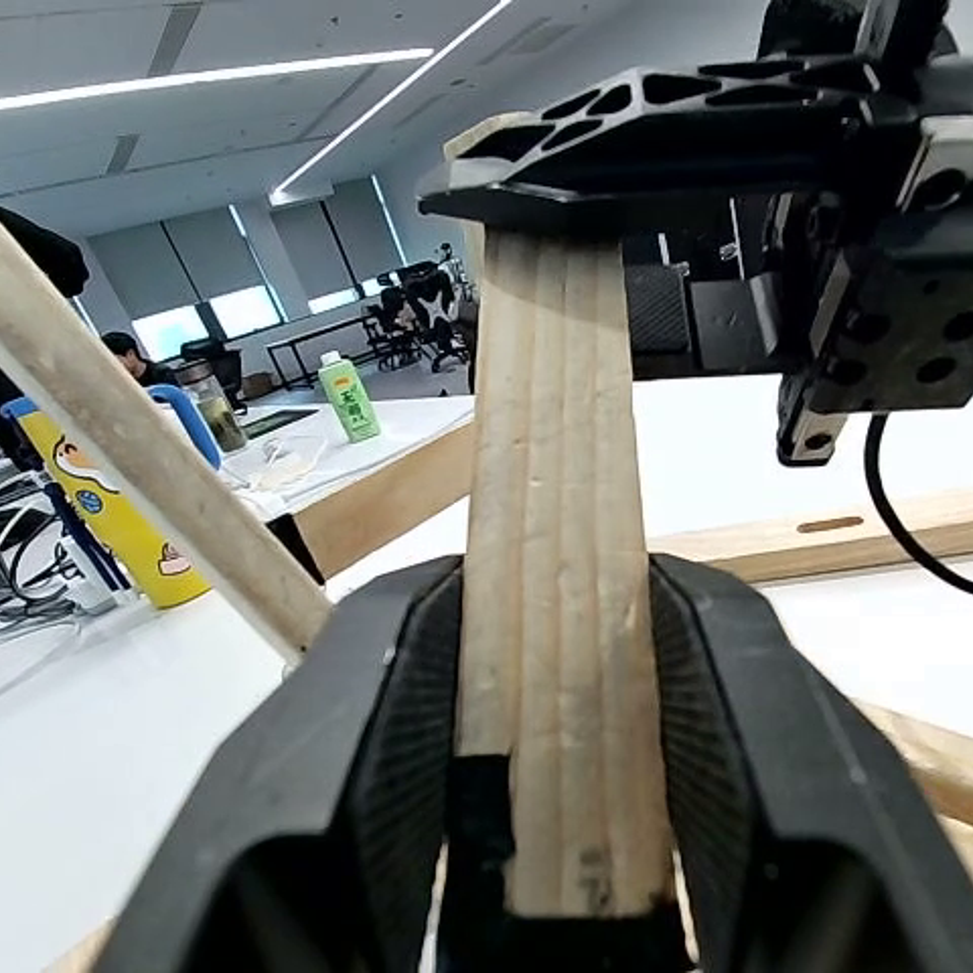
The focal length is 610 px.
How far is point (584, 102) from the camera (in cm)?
12.1
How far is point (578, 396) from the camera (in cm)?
10.0
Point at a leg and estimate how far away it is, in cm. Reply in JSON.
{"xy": [546, 507], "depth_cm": 9.1}
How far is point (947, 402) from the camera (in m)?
0.131
